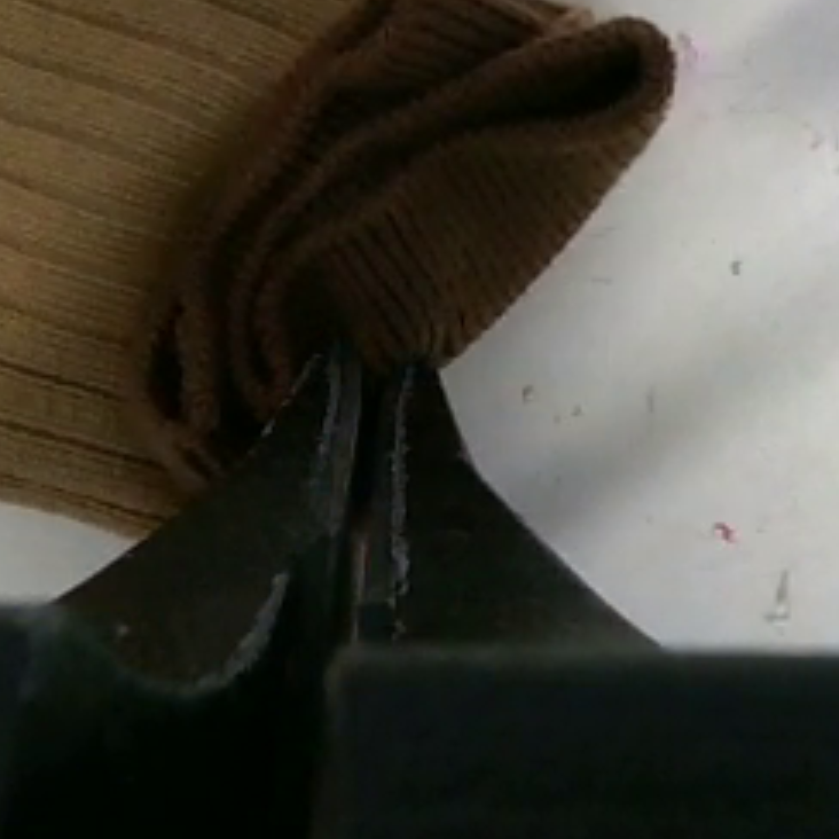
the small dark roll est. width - 3.4 cm.
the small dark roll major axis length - 6.4 cm.
